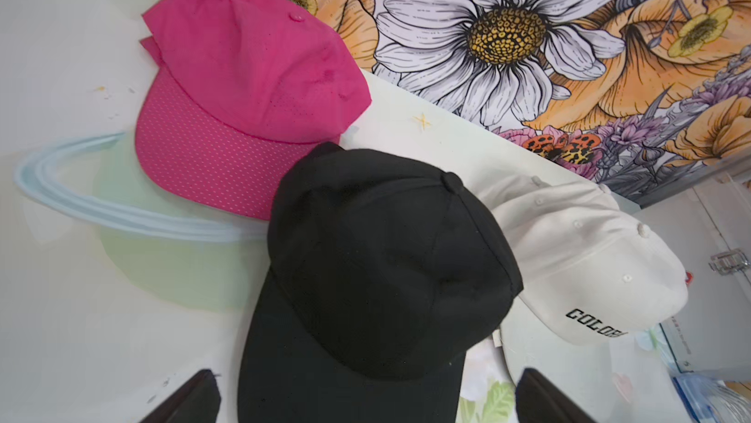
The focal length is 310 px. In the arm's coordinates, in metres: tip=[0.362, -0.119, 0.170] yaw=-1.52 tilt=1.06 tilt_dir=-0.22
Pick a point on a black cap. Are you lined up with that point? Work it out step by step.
Black cap: at (369, 304)
Going straight down, the gripper lands at: (283, 398)
Gap right in the picture ~ 0.032 m
Gap up in the picture ~ 0.044 m
Picture right, in the arm's axes = (cos(yaw), sin(yaw)) = (cos(-1.52), sin(-1.52)) = (0.051, -0.999)
Picture up, in the arm's axes = (-sin(yaw), cos(yaw)) = (0.999, 0.051)
Move = gap right * picture right + gap up * picture up = 0.032 * (0.051, -0.999) + 0.044 * (0.999, 0.051) = (0.046, -0.030) m
Goal = tip + move = (0.362, -0.119) + (0.046, -0.030) = (0.408, -0.149) m
Length of the move = sqrt(0.046**2 + (-0.030)**2) = 0.055 m
Lined up (within 0.02 m)? 0.055 >= 0.02, so no
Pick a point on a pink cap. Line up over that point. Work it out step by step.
Pink cap: at (249, 88)
Going straight down, the gripper lands at: (283, 398)
Gap right in the picture ~ -0.063 m
Gap up in the picture ~ 0.212 m
Picture right, in the arm's axes = (cos(yaw), sin(yaw)) = (cos(-1.52), sin(-1.52)) = (0.051, -0.999)
Picture up, in the arm's axes = (-sin(yaw), cos(yaw)) = (0.999, 0.051)
Move = gap right * picture right + gap up * picture up = -0.063 * (0.051, -0.999) + 0.212 * (0.999, 0.051) = (0.209, 0.074) m
Goal = tip + move = (0.362, -0.119) + (0.209, 0.074) = (0.571, -0.045) m
Length of the move = sqrt(0.209**2 + 0.074**2) = 0.222 m
Already lined up (within 0.02 m)? 0.222 >= 0.02, so no
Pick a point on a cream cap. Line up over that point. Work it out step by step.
Cream cap: at (583, 260)
Going straight down, the gripper lands at: (283, 398)
Gap right in the picture ~ 0.261 m
Gap up in the picture ~ 0.110 m
Picture right, in the arm's axes = (cos(yaw), sin(yaw)) = (cos(-1.52), sin(-1.52)) = (0.051, -0.999)
Picture up, in the arm's axes = (-sin(yaw), cos(yaw)) = (0.999, 0.051)
Move = gap right * picture right + gap up * picture up = 0.261 * (0.051, -0.999) + 0.110 * (0.999, 0.051) = (0.123, -0.255) m
Goal = tip + move = (0.362, -0.119) + (0.123, -0.255) = (0.485, -0.374) m
Length of the move = sqrt(0.123**2 + (-0.255)**2) = 0.283 m
Already lined up (within 0.02 m)? 0.283 >= 0.02, so no
